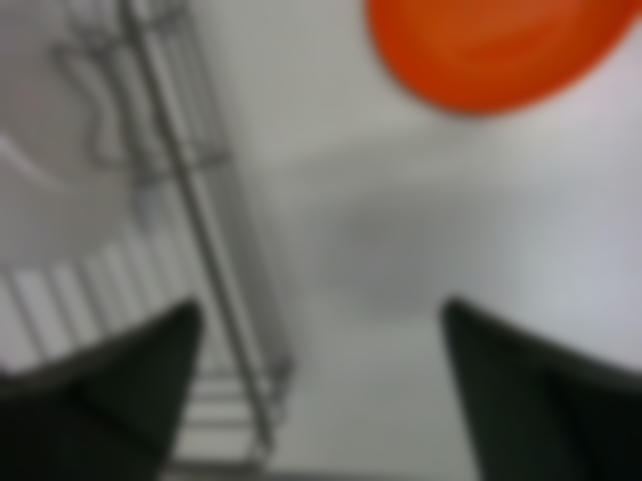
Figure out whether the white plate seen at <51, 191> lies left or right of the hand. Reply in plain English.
Measured against the claw, the white plate seen at <51, 191> lies left.
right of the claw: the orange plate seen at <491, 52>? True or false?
True.
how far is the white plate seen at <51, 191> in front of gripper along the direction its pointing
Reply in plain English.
Only counting the approach direction, the white plate seen at <51, 191> is forward of the fingertip plane by 9.8 cm.
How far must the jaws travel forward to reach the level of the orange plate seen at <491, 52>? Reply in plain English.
The remaining forward travel before the fingers are even with the orange plate seen at <491, 52> is 16.3 cm.
